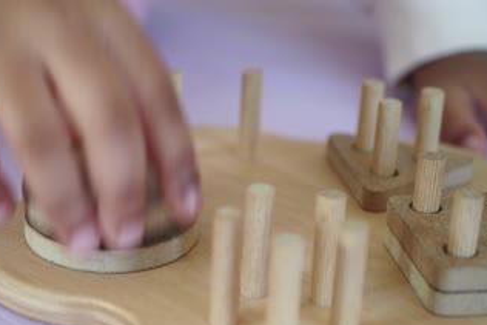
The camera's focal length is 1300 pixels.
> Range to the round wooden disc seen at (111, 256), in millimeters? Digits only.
452
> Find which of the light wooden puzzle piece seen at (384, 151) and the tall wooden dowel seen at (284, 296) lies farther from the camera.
light wooden puzzle piece
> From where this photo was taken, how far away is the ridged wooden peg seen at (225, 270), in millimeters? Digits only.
414
